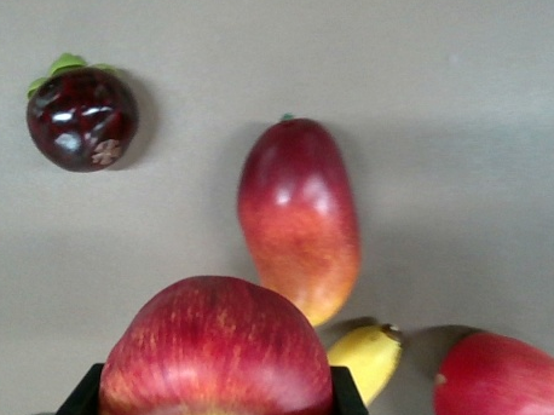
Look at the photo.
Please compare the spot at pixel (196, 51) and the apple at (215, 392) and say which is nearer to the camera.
the apple at (215, 392)
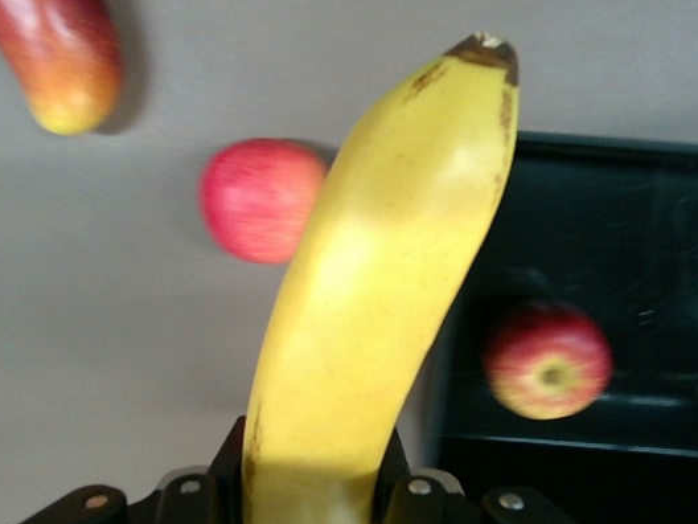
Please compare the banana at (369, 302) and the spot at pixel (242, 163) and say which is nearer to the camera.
the banana at (369, 302)
